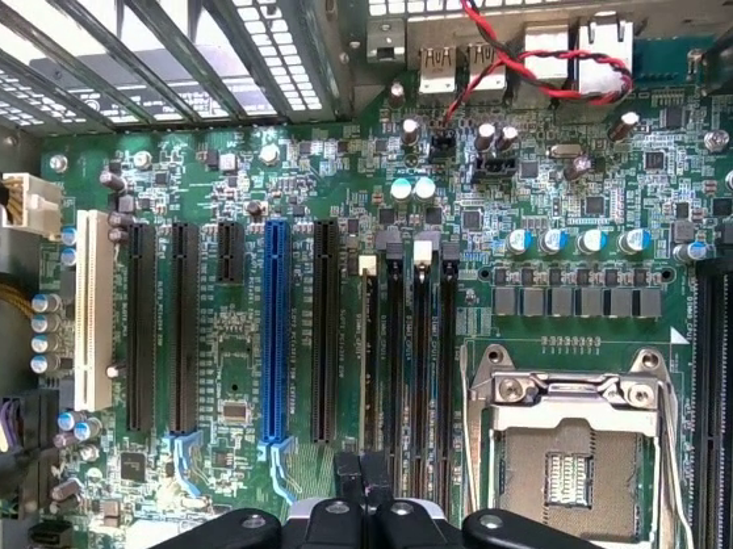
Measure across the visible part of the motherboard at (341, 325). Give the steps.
Actual size ≈ 27.0 cm
Opposite edges: (33, 325), (695, 326)
Size in the image = √((695 − 33)² + (326 − 325)²) = 662 px
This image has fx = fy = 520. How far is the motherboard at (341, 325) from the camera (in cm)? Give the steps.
Depth = focal length × actual size ÷ size in the image = 520 × 27.0 ÷ 662 = 21.2 cm
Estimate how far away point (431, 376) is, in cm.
20.5
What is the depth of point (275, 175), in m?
0.219
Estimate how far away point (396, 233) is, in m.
0.205
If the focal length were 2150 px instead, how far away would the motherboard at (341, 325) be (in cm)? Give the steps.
Depth = focal length × actual size ÷ size in the image = 2150 × 27.0 ÷ 662 = 87.7 cm
